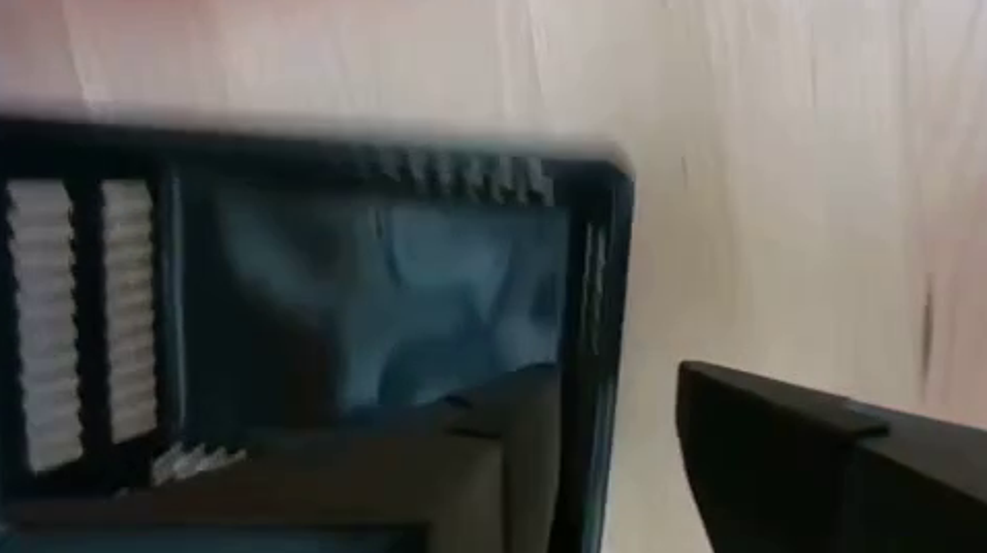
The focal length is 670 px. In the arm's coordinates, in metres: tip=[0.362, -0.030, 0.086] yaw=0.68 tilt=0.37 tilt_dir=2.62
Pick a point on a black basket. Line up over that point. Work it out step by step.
Black basket: at (283, 302)
Spot straight below the gripper: (632, 355)
Gap right in the picture: about -0.098 m
Gap up in the picture: about 0.016 m
Picture right, in the arm's axes = (cos(yaw), sin(yaw)) = (cos(0.68), sin(0.68)) = (0.778, 0.629)
Picture up, in the arm's axes = (-sin(yaw), cos(yaw)) = (-0.629, 0.778)
Move = gap right * picture right + gap up * picture up = -0.098 * (0.778, 0.629) + 0.016 * (-0.629, 0.778) = (-0.086, -0.049) m
Goal = tip + move = (0.362, -0.030) + (-0.086, -0.049) = (0.276, -0.079) m
Length of the move = sqrt((-0.086)^2 + (-0.049)^2) = 0.099 m
Lined up already (within 0.02 m)? 0.099 >= 0.02, so no
